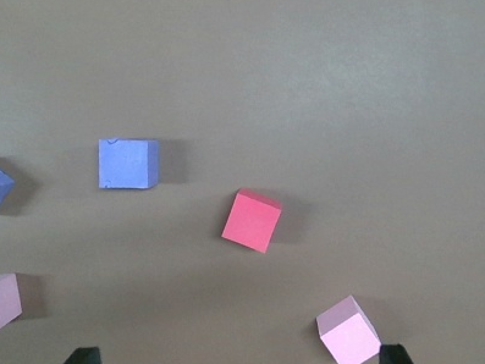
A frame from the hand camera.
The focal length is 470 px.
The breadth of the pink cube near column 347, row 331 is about 6.2 centimeters.
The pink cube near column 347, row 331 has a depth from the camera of 59.5 centimeters.
